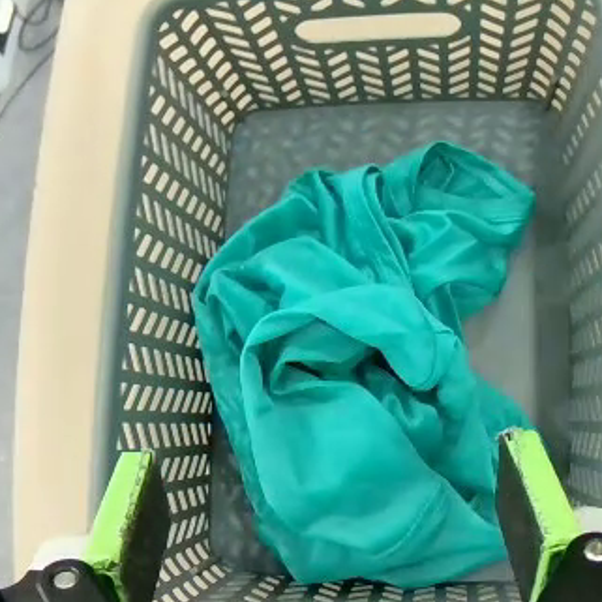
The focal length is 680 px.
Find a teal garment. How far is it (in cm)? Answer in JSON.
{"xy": [361, 415], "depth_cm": 28.3}
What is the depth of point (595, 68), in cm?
28.8
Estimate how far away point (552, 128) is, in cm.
38.0
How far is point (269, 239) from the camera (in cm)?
36.4
